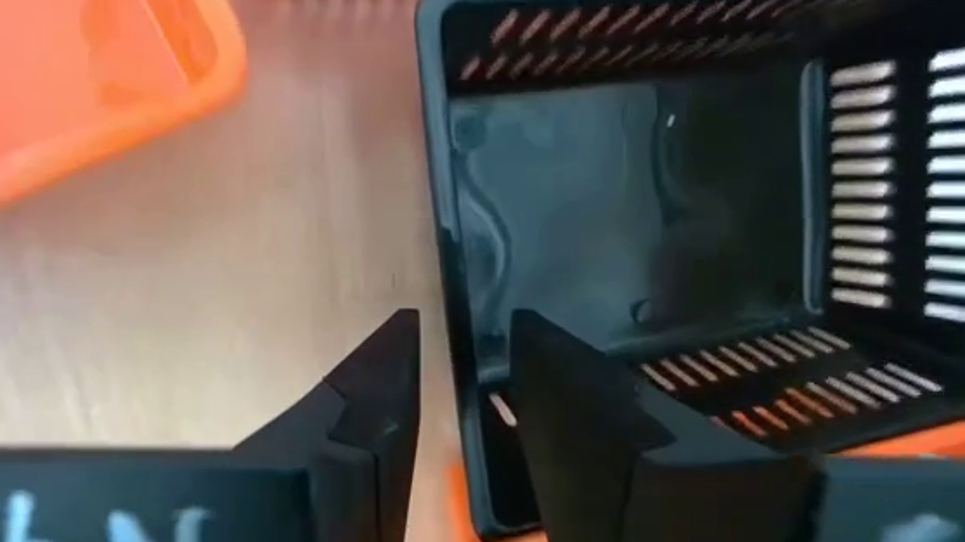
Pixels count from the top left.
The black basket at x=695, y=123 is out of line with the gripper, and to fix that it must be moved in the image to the left.
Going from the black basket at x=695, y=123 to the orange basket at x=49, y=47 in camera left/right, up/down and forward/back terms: 18.1 cm to the left, 0.9 cm up and 4.3 cm back.
